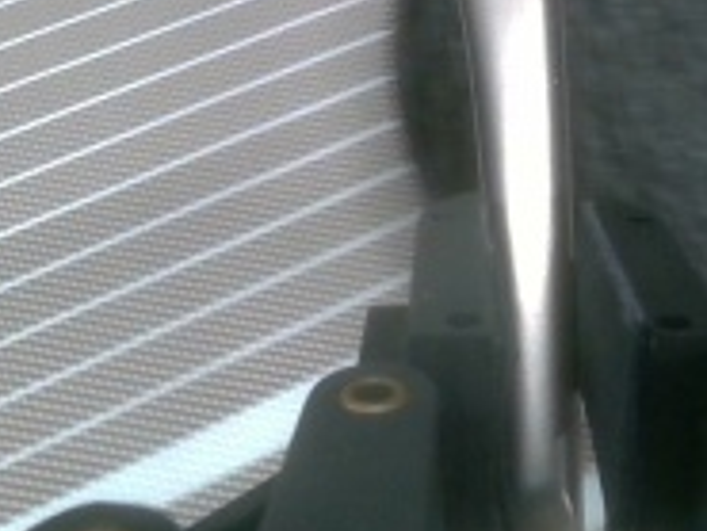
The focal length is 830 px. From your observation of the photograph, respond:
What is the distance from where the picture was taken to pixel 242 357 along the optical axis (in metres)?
0.190

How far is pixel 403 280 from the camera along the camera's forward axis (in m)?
0.193

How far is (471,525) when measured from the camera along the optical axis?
0.264ft

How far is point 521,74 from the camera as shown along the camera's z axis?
0.094 m

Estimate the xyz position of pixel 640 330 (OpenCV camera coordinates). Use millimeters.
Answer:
(26, 6, 73)

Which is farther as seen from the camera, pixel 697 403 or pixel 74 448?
pixel 74 448

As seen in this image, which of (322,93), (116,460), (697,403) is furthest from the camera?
(322,93)

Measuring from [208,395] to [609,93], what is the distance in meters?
0.116

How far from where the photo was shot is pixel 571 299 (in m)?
0.094

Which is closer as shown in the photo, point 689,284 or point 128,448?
point 689,284

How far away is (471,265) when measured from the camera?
0.087 metres

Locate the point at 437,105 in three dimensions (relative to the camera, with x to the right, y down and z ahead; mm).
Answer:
(19, -36, 185)

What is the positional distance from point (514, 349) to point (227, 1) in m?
0.160

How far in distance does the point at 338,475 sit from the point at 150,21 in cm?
18.2

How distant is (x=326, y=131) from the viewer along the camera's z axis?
20.6 centimetres

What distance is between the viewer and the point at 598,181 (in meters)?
0.184

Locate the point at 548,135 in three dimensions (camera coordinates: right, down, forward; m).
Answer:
(0.023, -0.015, 0.094)

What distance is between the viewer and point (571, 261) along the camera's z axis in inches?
3.73

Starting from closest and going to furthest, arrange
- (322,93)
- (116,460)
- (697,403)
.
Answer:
(697,403)
(116,460)
(322,93)

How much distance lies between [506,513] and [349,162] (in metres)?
0.126

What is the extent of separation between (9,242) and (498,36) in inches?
5.75

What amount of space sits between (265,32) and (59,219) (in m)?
0.069
